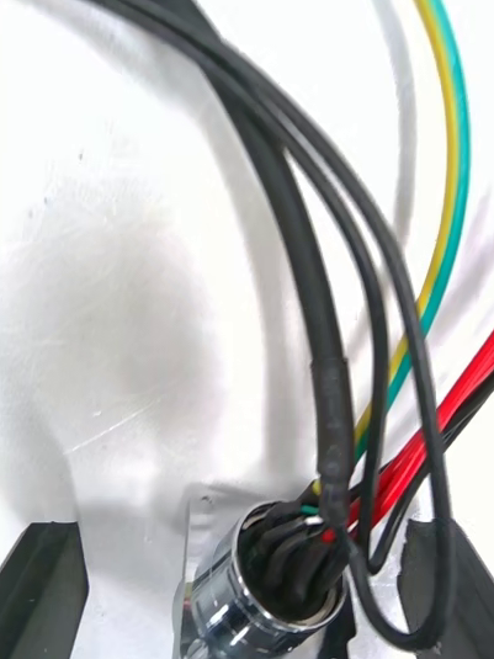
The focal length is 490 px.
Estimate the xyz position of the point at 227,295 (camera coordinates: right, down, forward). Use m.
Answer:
(-0.004, -0.006, 0.088)

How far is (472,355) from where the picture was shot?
0.093 m

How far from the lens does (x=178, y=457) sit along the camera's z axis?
10.0 cm

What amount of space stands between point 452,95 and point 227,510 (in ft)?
0.285

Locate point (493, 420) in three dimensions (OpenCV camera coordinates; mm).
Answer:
(50, 19, 98)

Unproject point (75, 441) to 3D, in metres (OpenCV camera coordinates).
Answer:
(-0.035, 0.023, 0.098)

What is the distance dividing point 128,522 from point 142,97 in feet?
0.279

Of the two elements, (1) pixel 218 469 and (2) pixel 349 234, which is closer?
(2) pixel 349 234

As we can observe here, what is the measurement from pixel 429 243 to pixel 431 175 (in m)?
0.012

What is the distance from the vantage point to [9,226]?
8.3 centimetres

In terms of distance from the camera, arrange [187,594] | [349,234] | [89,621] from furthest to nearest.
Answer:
1. [89,621]
2. [187,594]
3. [349,234]

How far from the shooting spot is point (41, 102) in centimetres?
7.6

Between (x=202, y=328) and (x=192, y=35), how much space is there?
1.87 inches

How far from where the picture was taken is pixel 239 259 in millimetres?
86

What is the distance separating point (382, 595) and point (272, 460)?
0.047 m

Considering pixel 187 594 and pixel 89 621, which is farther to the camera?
pixel 89 621

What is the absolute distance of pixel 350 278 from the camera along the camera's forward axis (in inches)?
3.42

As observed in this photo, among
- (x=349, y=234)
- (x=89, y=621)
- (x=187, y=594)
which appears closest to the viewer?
(x=349, y=234)

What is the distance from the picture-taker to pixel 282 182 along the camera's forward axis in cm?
7.2

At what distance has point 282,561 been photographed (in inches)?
3.37

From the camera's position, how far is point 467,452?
0.101m

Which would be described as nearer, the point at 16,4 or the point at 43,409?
the point at 16,4

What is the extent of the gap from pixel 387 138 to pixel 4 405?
0.086 m
